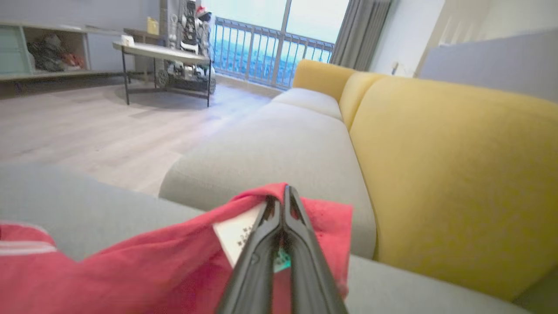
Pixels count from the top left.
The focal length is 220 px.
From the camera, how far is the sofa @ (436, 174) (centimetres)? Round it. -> 43 cm or so.
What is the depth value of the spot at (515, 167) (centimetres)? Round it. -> 33 cm.
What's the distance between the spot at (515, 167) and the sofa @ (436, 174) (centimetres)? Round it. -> Best guess: 12 cm.
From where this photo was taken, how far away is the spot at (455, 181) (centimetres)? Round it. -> Depth: 39 cm.
